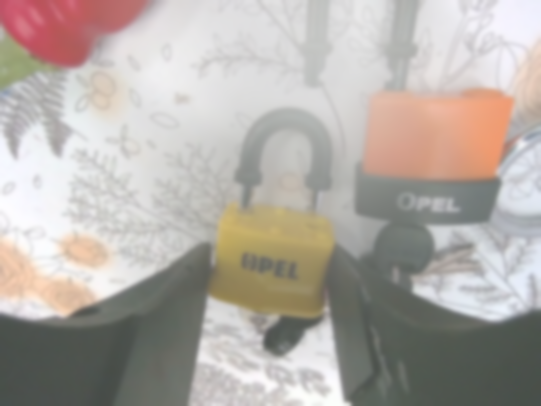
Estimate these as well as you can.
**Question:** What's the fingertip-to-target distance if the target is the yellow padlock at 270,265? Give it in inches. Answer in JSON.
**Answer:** {"result_in": 1.0}

